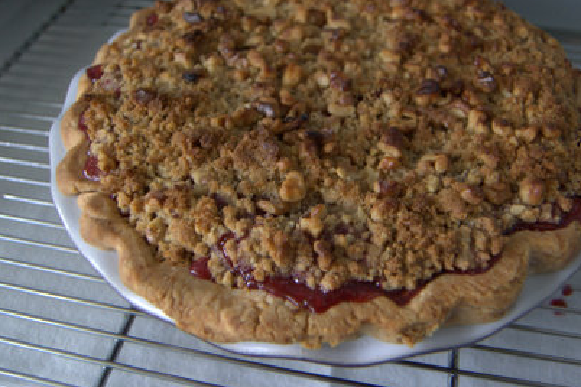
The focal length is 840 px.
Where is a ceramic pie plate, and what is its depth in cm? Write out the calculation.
Location: (323, 354)
Endpoints: (62, 220), (509, 324)
Span in the image = √((509 − 62)² + (324 − 220)²) = 459 px
Actual span ≈ 19.6 cm
Depth = focal length × actual span / span in the image = 840 × 19.6 / 459 = 35.9 cm
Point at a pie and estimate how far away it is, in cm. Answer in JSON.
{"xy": [334, 155], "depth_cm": 39.6}
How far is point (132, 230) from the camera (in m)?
0.370
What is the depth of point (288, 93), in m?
0.420
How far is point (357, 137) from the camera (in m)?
0.408
